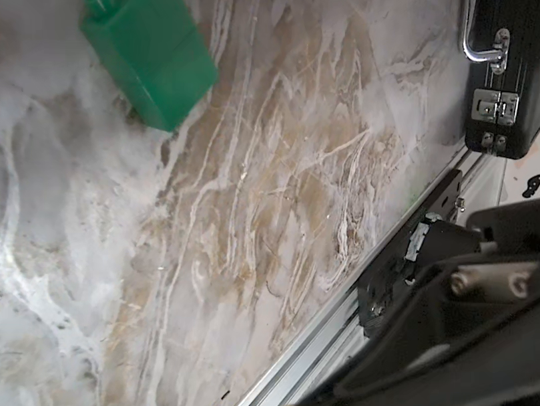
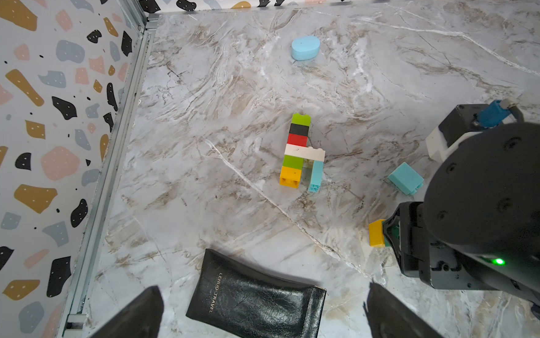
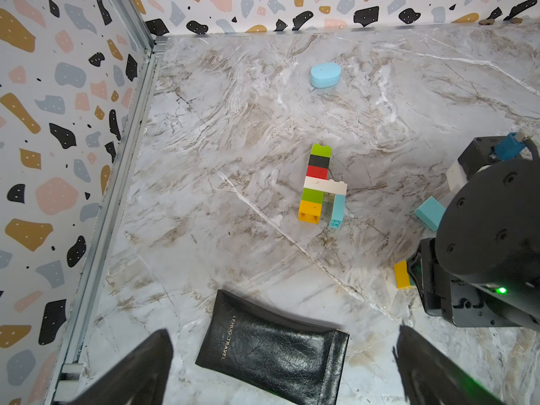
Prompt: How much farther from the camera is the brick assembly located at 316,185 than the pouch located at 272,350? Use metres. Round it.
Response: 0.07 metres.

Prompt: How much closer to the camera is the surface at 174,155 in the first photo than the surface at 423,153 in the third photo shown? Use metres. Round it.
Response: 0.18 metres.

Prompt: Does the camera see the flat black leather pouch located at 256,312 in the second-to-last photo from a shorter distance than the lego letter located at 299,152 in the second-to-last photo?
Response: Yes.

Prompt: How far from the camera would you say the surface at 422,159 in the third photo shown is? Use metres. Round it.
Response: 0.38 metres.

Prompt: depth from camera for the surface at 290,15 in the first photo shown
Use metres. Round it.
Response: 0.24 metres.

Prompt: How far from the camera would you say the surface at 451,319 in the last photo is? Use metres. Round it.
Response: 0.17 metres.

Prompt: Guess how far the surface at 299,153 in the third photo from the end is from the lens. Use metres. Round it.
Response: 0.27 metres.

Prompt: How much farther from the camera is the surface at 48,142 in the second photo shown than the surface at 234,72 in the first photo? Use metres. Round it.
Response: 0.11 metres.

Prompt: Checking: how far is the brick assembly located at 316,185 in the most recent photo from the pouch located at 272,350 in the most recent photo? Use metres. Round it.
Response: 0.22 metres.

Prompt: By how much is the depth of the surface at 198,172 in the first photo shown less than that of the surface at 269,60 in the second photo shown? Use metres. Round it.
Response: 0.24 metres.

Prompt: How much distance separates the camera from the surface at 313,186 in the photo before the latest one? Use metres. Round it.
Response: 0.33 metres.

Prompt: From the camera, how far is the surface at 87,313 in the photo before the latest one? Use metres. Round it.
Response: 0.29 metres.

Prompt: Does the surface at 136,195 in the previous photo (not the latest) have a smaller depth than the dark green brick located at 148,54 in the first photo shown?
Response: No.

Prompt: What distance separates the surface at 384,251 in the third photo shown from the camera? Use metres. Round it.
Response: 0.33 metres.

